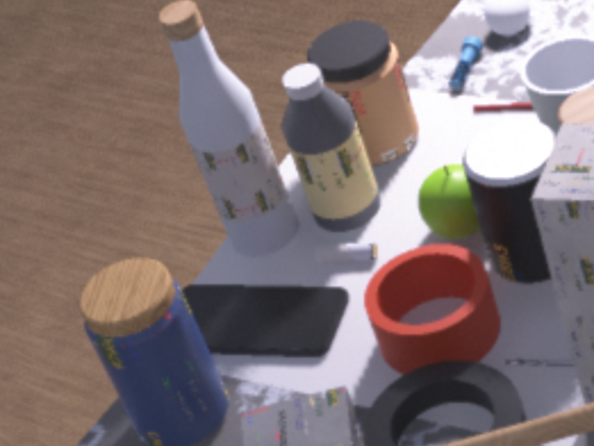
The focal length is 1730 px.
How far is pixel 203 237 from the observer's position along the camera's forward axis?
2.600m

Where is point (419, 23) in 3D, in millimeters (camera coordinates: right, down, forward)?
(204, -331, 2861)

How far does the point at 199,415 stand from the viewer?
1.286 m

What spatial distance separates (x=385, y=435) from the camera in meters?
1.223

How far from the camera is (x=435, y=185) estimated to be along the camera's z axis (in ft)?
4.473

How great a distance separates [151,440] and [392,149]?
34.4 cm

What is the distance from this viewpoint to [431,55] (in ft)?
5.224

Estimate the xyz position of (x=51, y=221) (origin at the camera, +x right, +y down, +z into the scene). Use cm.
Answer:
(-38.4, -0.2, 273.7)

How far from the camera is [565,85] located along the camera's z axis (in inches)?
54.91

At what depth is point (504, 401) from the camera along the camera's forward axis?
1214 mm

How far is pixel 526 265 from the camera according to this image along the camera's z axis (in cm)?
131.1

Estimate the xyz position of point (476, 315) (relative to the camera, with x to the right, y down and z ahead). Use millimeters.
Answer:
(132, 68, 1262)

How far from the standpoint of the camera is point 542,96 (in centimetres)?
133.2
